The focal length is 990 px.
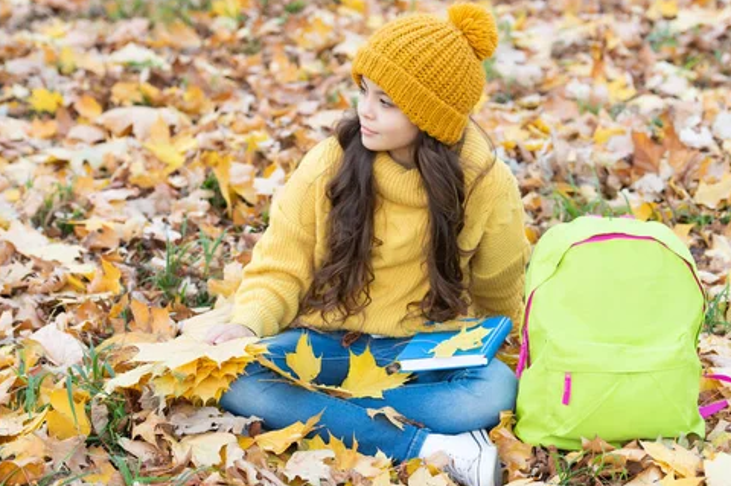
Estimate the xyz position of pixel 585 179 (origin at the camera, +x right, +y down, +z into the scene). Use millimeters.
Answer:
(839, -244, 3760)

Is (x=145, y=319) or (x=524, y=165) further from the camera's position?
(x=524, y=165)

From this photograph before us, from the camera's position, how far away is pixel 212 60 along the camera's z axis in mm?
5051

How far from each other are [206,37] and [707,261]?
3.08 meters

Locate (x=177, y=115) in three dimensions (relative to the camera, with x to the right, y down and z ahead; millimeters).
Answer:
(-810, -552, 4308)

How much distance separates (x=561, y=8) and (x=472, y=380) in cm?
342

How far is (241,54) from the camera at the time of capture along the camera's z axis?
5.16m

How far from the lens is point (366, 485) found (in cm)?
240

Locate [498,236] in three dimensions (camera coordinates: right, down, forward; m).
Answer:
(0.38, -0.02, 2.86)

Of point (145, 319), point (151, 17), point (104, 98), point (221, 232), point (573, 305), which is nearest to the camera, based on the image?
point (573, 305)

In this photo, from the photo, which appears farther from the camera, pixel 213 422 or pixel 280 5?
pixel 280 5

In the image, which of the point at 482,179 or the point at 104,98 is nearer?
the point at 482,179

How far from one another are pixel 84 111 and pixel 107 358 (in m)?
1.87

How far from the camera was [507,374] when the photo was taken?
8.91 ft

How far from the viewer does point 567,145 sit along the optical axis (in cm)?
390

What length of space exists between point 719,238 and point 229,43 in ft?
9.41

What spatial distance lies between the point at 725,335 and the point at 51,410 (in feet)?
6.30

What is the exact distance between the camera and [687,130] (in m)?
4.02

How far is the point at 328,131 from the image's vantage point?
419 cm

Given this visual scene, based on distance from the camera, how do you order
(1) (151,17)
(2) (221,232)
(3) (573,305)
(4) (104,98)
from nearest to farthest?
(3) (573,305)
(2) (221,232)
(4) (104,98)
(1) (151,17)

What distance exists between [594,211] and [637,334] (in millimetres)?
1137

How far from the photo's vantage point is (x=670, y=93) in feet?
14.6

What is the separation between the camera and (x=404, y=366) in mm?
2655
